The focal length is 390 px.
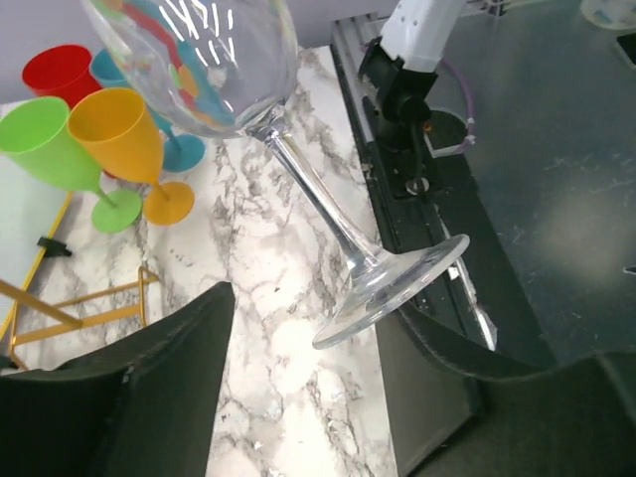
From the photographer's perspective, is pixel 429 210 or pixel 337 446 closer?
pixel 337 446

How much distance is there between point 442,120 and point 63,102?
500 millimetres

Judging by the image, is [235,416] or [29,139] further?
[29,139]

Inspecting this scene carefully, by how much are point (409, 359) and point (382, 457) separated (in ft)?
1.146

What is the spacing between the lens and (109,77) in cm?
47.6

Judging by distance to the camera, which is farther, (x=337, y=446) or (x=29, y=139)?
(x=29, y=139)

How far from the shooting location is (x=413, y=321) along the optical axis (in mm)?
102

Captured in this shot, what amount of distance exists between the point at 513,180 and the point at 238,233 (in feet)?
1.244

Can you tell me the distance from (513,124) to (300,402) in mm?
491

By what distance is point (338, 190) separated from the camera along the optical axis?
54.4 centimetres

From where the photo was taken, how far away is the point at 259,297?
47.7 centimetres

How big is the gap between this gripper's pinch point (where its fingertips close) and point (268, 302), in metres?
0.333

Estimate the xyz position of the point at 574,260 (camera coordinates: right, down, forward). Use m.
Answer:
(0.306, 0.021, 0.465)

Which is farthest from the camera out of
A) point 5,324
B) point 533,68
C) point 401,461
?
point 533,68

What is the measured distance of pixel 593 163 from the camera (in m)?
0.530

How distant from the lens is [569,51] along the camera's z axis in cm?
63.9

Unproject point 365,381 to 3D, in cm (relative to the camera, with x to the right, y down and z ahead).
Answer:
(4.7, 14.9, 42.0)

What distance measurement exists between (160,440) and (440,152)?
54.8 centimetres

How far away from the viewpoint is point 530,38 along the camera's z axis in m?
0.662

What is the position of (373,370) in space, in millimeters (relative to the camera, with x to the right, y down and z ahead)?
(57, 139, 425)

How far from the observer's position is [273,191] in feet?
1.813

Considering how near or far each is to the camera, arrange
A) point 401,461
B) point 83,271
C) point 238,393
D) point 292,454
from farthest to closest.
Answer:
point 83,271, point 238,393, point 292,454, point 401,461

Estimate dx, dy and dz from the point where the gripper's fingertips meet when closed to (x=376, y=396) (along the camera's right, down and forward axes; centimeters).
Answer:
(6.5, 14.3, 26.3)

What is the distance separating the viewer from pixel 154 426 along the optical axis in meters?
0.077

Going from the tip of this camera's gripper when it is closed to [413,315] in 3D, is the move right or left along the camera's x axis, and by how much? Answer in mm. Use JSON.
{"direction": "right", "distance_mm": 32}

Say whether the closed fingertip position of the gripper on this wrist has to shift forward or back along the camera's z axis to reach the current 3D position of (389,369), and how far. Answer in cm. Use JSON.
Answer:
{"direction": "back", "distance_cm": 3.3}

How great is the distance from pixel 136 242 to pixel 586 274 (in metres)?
0.573
